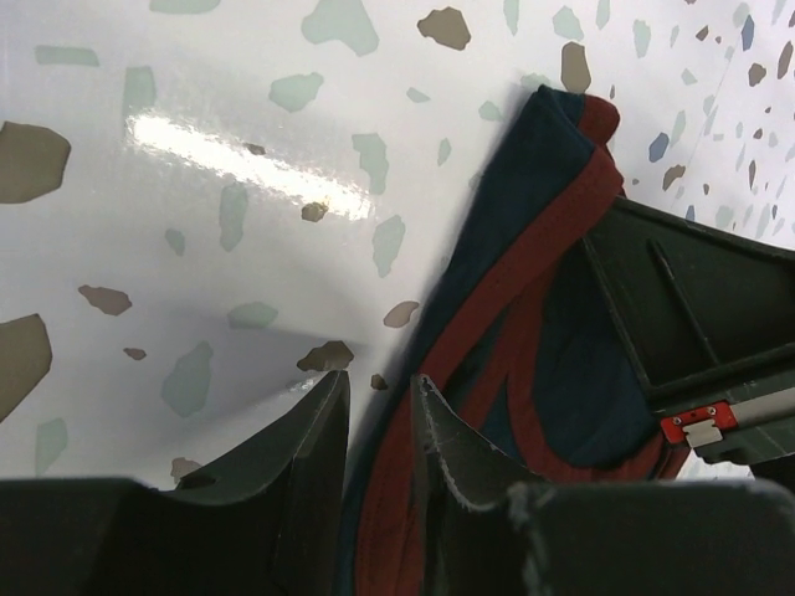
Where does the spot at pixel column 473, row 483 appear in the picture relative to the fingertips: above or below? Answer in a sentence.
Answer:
The spot at pixel column 473, row 483 appears below the fingertips in the picture.
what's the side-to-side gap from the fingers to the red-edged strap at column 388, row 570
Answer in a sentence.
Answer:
Centering the tool tip on the red-edged strap at column 388, row 570 calls for a sideways translation of 0.1 cm to the right.
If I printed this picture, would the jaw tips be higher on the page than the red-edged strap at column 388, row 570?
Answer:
Yes.
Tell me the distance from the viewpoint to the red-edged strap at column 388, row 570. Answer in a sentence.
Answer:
Seen from the camera, the red-edged strap at column 388, row 570 lies at a depth of 19.3 cm.
